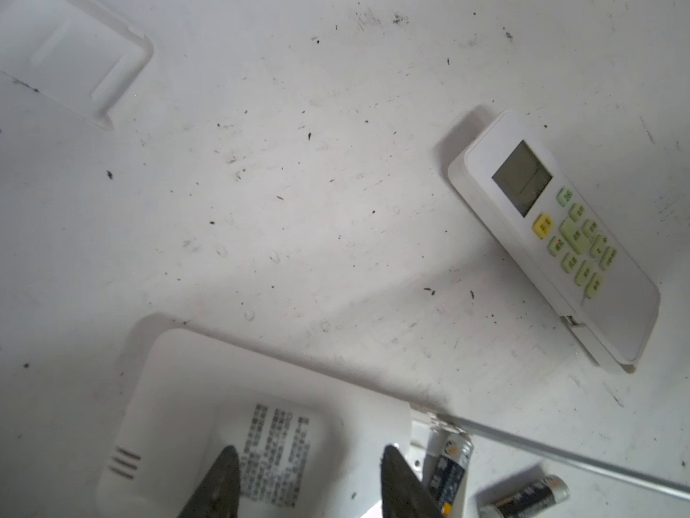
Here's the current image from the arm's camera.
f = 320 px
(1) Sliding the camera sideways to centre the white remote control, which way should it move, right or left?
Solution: right
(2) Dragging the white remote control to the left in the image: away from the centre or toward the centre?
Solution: toward the centre
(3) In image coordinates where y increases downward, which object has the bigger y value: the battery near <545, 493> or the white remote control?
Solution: the battery
